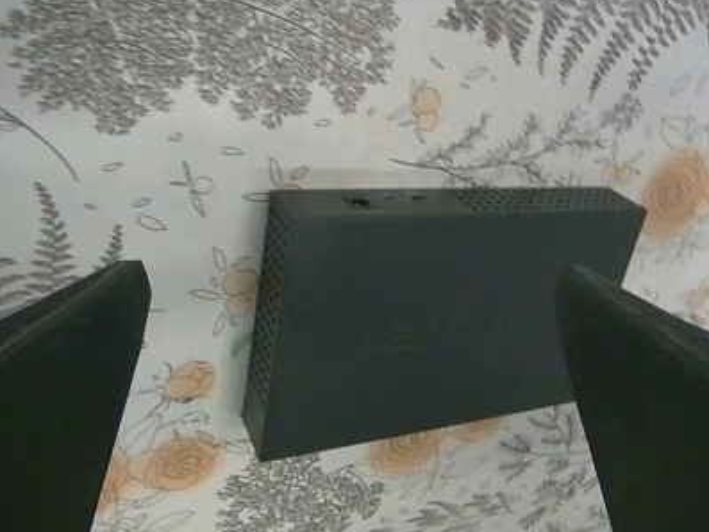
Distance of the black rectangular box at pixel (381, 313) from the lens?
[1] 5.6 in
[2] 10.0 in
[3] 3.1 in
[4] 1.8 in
2
